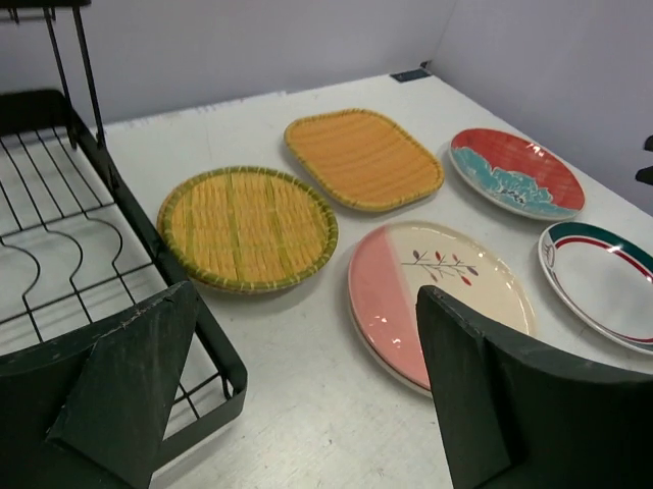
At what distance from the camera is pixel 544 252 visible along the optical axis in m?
0.51

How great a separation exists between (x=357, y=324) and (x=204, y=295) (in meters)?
0.15

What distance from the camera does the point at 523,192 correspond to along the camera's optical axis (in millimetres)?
606

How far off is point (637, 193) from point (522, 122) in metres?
0.24

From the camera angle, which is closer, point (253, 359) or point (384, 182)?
point (253, 359)

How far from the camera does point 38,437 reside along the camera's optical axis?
0.07 meters

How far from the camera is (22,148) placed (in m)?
0.45

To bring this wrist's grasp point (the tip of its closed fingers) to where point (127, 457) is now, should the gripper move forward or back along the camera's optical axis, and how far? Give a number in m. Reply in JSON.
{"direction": "back", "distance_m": 0.050}

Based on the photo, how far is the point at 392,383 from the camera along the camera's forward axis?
366 mm

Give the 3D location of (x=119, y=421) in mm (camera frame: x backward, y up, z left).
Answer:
(-96, -42, 48)

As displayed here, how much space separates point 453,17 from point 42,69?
773 millimetres

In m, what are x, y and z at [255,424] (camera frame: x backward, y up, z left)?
(-0.319, -0.141, 0.051)

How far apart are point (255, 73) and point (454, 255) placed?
42.2 centimetres

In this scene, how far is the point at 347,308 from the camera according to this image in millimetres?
410

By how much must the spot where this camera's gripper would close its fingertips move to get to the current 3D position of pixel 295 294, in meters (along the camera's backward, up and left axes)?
(-0.259, -0.031, 0.019)

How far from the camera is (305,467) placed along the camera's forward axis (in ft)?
1.00

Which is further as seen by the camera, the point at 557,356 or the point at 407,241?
the point at 407,241

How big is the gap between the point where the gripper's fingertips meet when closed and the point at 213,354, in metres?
0.19

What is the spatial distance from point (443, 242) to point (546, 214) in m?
0.20

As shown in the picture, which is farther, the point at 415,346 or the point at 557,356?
the point at 415,346

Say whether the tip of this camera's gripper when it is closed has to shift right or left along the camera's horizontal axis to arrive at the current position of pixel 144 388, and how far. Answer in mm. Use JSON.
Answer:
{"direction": "left", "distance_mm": 42}

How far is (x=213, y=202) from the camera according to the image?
17.21 inches

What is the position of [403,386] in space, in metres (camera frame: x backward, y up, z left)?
(-0.366, -0.127, -0.077)

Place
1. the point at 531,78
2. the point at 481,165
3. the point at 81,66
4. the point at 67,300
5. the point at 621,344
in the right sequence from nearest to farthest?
the point at 67,300
the point at 621,344
the point at 81,66
the point at 481,165
the point at 531,78

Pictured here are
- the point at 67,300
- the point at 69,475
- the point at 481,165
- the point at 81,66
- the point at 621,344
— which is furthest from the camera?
the point at 481,165

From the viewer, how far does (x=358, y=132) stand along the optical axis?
0.61 m

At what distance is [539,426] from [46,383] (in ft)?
0.28
